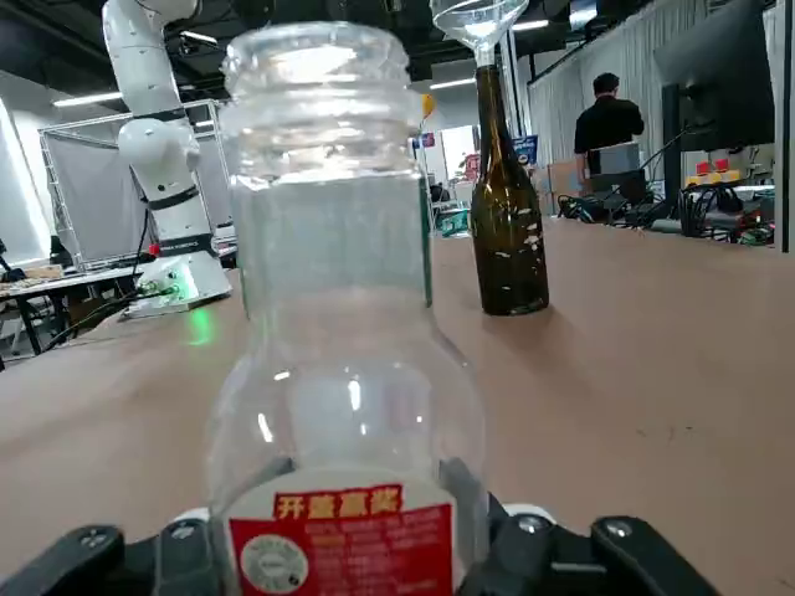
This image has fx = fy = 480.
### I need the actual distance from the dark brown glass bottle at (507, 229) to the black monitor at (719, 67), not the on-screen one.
Estimated: 96.3 centimetres.

